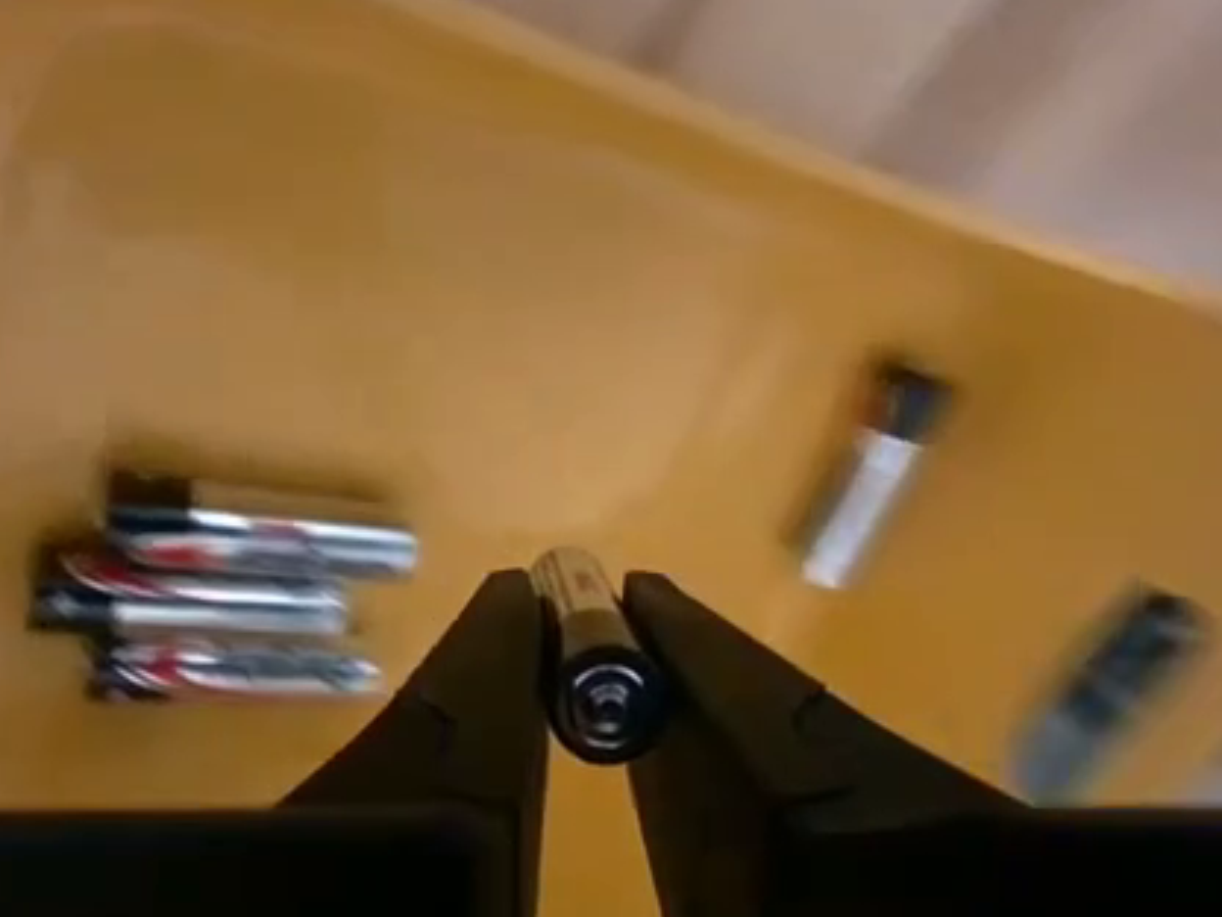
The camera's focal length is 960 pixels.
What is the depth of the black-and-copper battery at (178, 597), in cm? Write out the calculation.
Physical span ≈ 4.9 cm
Edges: (33, 582), (349, 615)
Apparent span = √((349 − 33)² + (615 − 582)²) = 318 px
Depth = focal length × physical span / apparent span = 960 × 4.9 / 318 = 14.8 cm
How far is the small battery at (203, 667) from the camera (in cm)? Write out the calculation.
Physical span ≈ 4.7 cm
Edges: (92, 669), (374, 665)
Apparent span = √((374 − 92)² + (669 − 665)²) = 282 px
Depth = focal length × physical span / apparent span = 960 × 4.7 / 282 = 16.0 cm
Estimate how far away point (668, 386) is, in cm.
17.1
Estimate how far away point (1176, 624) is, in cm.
15.5
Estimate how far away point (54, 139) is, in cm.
12.1
